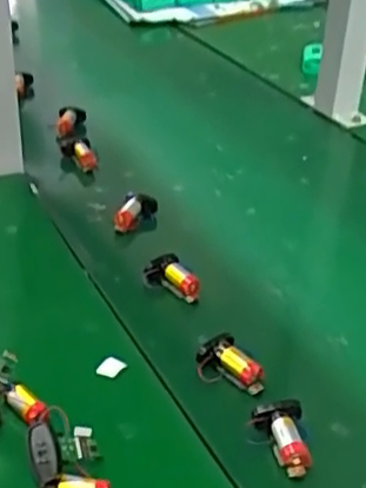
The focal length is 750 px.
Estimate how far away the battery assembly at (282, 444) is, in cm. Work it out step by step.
Endpoints: (276, 402), (292, 479)
True size ≈ 5.0 cm
Size in pixels = √((292 - 276)² + (479 - 402)²) = 79 px
Distance = focal length · true size / size in pixels = 750 · 5.0 / 79 = 47.5 cm
